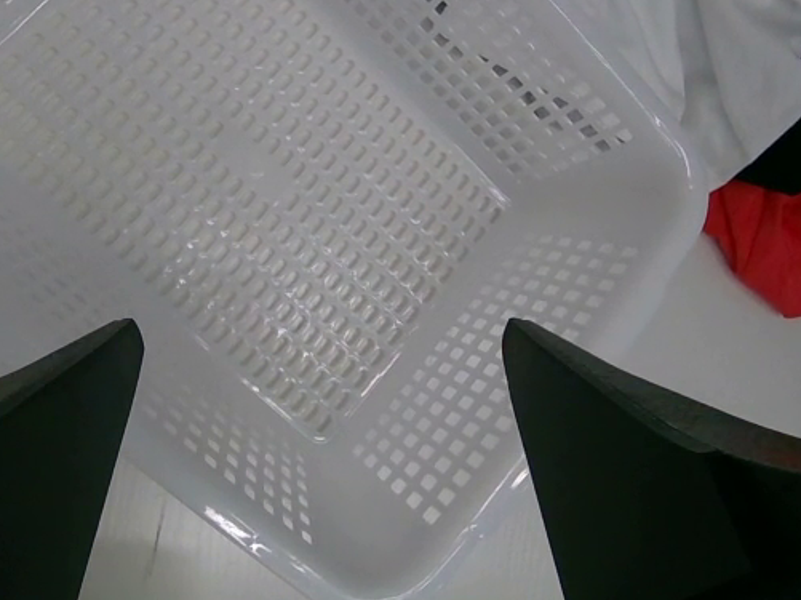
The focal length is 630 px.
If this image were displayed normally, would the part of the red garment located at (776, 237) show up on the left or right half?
right
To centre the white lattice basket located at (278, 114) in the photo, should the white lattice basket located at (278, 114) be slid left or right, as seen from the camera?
right
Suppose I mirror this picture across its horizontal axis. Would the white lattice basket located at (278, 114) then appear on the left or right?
left
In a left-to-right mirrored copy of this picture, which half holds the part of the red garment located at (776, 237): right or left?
left
